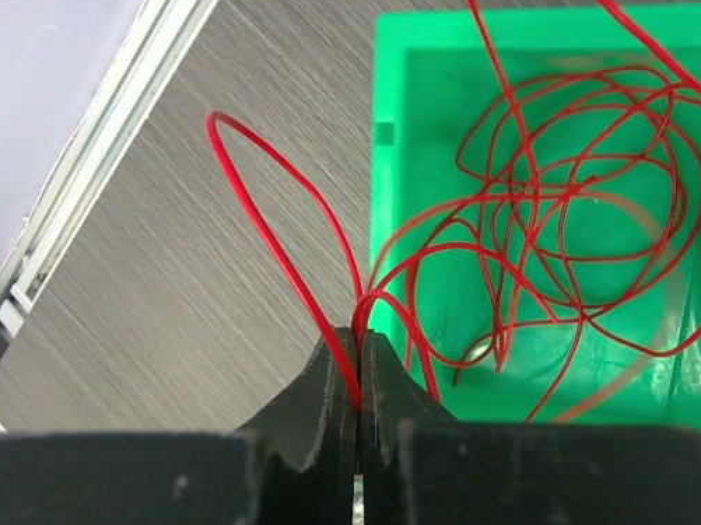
the point at column 199, row 395 observed depth = 336 mm.
camera range to the point at column 683, row 114 = 200 mm.
3D dist the point at column 20, row 312 to the point at column 25, row 350 = 37 mm.
the point at column 677, row 266 depth estimate = 214 mm.
